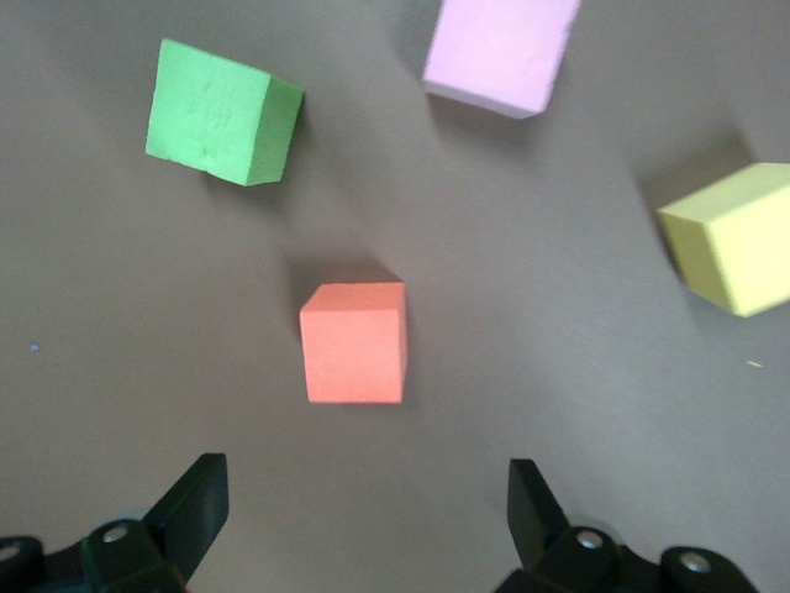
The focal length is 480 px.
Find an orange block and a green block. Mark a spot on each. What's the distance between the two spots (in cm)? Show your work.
Orange block: pixel (356, 341), depth ≈ 28.7 cm
Green block: pixel (221, 110), depth ≈ 25.3 cm
Offset across the image ≈ 14.3 cm
Depth offset = 28.7 − 25.3 = 3.4 cm
Total distance = √(offset across the image² + depth offset²) = √(14.3² + 3.4²) = 14.7 cm
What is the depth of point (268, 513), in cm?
40.7
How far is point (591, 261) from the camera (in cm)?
32.2
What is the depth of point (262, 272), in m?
0.342
